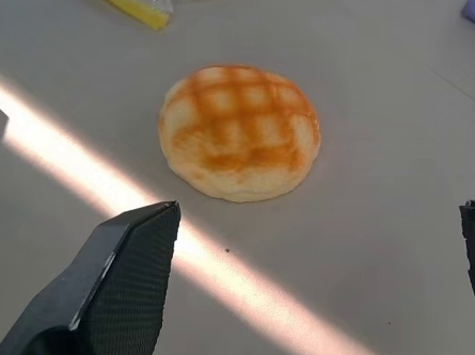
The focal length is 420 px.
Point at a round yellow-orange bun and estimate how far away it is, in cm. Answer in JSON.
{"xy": [239, 132], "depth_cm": 22.2}
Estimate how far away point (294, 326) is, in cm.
20.2
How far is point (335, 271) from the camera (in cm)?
22.5
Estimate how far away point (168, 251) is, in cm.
9.5
